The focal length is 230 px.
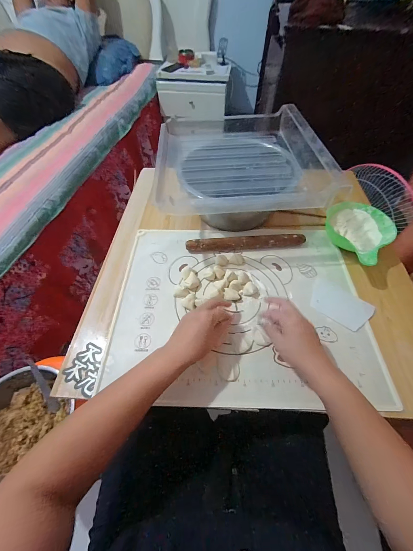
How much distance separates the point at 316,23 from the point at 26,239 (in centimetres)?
107.4

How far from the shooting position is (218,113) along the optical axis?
1.549 metres

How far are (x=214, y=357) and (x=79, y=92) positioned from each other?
5.027 feet

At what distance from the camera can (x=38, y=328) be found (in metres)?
0.762

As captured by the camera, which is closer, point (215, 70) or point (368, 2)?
point (368, 2)

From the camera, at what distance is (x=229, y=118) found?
155.7 centimetres

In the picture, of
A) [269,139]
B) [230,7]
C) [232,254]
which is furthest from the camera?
[230,7]

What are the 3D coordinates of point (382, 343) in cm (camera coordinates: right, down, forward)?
(33.3, 12.9, 43.7)

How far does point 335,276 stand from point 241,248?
0.219 metres

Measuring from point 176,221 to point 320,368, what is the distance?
1.538 feet

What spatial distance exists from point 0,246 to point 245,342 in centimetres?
73.9

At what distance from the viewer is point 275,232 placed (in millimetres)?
623

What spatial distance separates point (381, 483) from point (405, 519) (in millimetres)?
30

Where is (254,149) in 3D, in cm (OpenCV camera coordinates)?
(12.9, -33.5, 61.7)

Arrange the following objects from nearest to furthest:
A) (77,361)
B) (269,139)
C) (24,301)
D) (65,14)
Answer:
(77,361) < (269,139) < (24,301) < (65,14)

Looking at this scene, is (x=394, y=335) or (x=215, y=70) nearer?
(x=394, y=335)

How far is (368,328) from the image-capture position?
1.454 ft

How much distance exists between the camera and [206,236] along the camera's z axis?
0.575m

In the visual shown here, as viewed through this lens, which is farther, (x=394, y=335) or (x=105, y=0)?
(x=105, y=0)

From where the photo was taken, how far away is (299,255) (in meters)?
0.547

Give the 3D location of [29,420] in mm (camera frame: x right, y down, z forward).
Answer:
(-387, 316, 505)

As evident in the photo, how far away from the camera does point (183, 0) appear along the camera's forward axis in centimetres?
137.3

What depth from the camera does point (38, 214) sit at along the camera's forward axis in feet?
2.449
